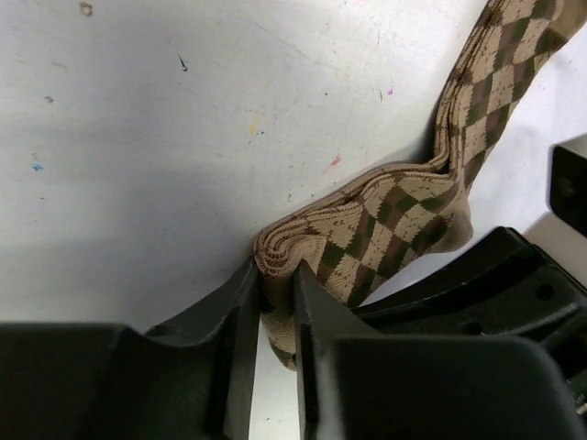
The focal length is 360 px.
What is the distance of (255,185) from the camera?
137mm

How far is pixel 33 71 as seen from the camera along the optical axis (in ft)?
0.270

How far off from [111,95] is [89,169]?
0.82 inches

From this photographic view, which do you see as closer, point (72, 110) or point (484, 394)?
point (484, 394)

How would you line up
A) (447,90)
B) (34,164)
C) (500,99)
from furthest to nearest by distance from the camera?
(500,99) > (447,90) > (34,164)

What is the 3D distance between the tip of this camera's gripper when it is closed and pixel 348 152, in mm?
60

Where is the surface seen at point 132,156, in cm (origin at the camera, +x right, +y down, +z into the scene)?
(-4.7, -1.9, 10.4)

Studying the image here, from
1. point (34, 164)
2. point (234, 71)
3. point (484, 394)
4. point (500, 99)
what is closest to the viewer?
point (484, 394)

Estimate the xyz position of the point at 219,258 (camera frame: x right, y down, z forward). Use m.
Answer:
(-0.028, 0.014, 0.141)

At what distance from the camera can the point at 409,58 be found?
163 millimetres

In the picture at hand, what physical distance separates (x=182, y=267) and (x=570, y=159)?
0.180 meters

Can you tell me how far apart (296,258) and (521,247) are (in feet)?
0.365

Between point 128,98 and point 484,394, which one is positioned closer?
point 484,394

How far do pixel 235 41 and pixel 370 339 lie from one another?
10.1cm

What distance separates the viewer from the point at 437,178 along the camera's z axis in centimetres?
19.1

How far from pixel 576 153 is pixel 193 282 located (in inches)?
7.01

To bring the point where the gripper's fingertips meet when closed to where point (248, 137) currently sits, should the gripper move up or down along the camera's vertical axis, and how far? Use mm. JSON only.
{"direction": "up", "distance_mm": 47}

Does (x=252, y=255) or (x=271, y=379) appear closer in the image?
(x=252, y=255)

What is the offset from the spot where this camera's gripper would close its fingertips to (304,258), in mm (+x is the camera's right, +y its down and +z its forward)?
(11, -2, 7)

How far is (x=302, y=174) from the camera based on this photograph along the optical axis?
5.93 inches

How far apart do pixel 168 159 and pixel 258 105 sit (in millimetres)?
36

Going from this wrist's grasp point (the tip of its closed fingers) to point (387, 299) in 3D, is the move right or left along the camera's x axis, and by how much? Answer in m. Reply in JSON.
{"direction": "right", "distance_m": 0.055}

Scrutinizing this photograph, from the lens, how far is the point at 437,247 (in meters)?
0.235

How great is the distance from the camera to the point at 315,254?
0.163m

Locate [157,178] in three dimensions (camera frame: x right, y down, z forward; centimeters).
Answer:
(-4.2, -1.4, 11.2)

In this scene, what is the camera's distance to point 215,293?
10.5 centimetres

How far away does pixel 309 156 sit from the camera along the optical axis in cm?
14.9
